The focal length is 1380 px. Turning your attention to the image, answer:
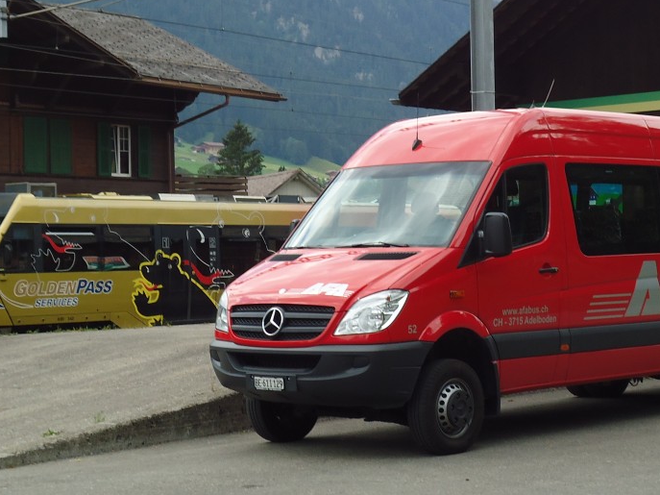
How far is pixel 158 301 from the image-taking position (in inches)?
1226

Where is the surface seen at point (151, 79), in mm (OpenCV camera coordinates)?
(-5631, -5303, 43574)

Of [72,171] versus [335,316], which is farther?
[72,171]

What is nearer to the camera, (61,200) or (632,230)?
(632,230)

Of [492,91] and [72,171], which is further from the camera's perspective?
[72,171]

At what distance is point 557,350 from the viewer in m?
11.4

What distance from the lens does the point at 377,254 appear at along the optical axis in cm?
1065

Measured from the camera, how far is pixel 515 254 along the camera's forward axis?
11.1m

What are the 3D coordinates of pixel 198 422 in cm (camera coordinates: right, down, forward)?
(-121, 161, 1288)

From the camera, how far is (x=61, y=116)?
43790 mm

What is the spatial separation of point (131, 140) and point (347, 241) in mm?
35603

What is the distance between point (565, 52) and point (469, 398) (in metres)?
14.5

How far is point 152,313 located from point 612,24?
12.9m

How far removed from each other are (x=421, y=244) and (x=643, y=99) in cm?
1296

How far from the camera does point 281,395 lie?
1043cm

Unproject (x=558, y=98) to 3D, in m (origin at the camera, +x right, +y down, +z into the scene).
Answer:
(4.04, -2.63, 24.12)

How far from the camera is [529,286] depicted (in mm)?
11122

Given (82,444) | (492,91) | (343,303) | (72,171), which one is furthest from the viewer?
(72,171)

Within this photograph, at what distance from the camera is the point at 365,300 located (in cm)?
1009

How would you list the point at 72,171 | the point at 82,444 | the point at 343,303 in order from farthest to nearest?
the point at 72,171, the point at 82,444, the point at 343,303

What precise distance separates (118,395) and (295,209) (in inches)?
866

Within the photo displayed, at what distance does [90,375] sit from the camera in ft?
51.5

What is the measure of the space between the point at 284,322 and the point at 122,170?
3626cm
